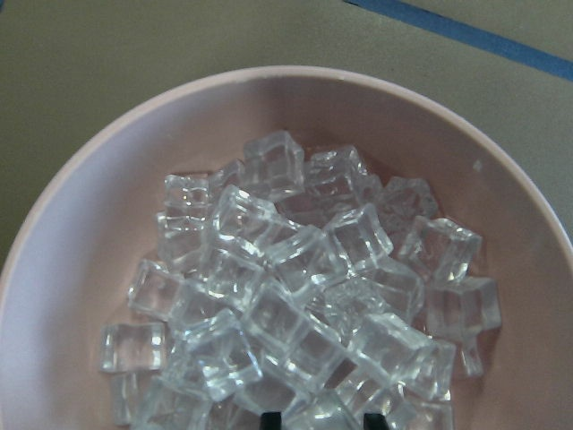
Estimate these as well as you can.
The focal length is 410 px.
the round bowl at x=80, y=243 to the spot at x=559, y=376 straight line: 18.3 centimetres
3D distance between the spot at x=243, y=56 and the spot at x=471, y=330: 18.1 centimetres
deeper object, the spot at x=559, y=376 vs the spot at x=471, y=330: The spot at x=471, y=330
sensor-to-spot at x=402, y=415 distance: 17.4 centimetres
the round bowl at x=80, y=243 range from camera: 16.2 centimetres
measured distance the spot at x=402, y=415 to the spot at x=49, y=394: 14.2 centimetres
